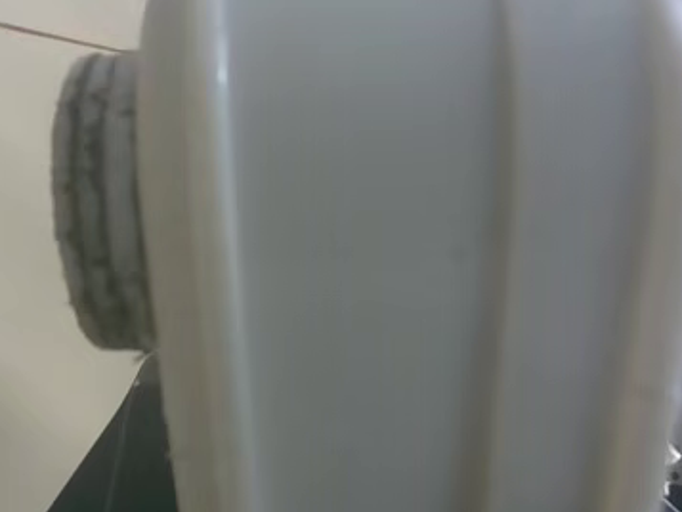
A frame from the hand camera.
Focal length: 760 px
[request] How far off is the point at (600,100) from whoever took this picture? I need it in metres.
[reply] ~0.06 metres.
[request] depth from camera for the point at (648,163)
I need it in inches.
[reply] ~2 inches.
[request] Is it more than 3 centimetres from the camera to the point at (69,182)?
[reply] Yes.
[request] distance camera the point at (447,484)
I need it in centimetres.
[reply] ~6 centimetres.
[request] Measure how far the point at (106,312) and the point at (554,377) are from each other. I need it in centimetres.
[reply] ~4 centimetres.
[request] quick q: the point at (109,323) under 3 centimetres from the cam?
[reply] No.
